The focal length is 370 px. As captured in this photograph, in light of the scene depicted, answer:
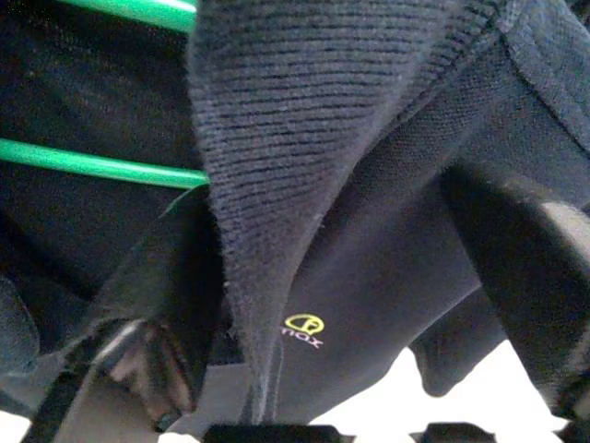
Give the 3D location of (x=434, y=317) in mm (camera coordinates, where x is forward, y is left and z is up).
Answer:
(146, -56, -39)

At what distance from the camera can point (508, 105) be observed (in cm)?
9.2

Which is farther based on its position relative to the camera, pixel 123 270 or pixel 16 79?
pixel 16 79

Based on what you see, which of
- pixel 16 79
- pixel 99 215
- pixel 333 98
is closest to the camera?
pixel 333 98

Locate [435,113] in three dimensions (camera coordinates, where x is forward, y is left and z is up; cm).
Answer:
(8.8, -3.4, 2.5)

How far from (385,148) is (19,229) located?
11.7 centimetres

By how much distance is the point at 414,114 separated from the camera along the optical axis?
3.38 inches

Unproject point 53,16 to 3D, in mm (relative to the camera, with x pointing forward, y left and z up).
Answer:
(85, 54, 46)

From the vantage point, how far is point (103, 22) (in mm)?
83

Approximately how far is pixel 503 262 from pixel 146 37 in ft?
0.304

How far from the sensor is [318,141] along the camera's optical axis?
6.4cm

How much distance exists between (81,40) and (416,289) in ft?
0.410

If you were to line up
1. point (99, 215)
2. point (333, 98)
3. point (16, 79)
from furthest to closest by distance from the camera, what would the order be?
1. point (99, 215)
2. point (16, 79)
3. point (333, 98)

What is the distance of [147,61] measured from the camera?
8.8 centimetres

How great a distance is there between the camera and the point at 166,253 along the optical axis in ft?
0.211

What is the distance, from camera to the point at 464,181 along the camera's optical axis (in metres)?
0.086

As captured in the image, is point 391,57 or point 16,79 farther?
point 16,79

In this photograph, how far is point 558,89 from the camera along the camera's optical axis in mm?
93

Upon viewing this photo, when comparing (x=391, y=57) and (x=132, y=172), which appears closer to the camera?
(x=391, y=57)

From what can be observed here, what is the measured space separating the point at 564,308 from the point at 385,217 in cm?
5.3

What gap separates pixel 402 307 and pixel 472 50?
98 millimetres

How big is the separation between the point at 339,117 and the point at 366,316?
0.109m

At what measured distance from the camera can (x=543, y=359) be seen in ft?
0.222
